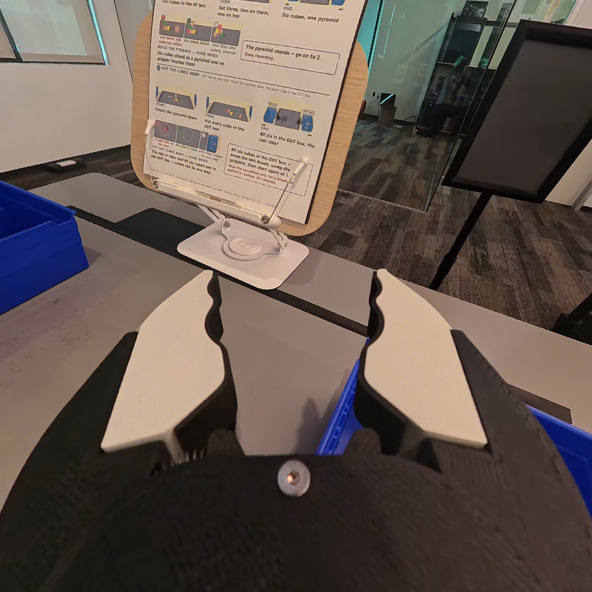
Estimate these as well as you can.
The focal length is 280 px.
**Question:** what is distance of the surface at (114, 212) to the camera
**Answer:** Depth: 60.9 cm.

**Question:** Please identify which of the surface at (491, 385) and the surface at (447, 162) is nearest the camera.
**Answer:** That would be the surface at (491, 385).

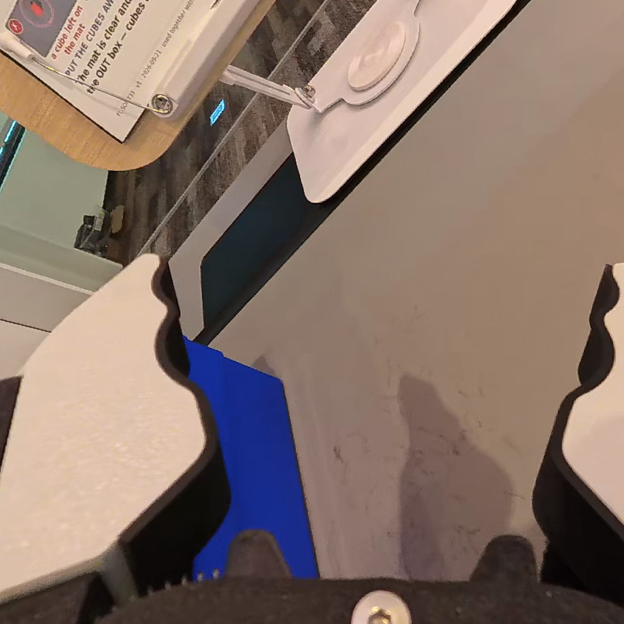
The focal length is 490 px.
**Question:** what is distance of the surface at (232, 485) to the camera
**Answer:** Depth: 27.0 cm.

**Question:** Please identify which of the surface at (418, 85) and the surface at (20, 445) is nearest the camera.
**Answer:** That would be the surface at (20, 445).

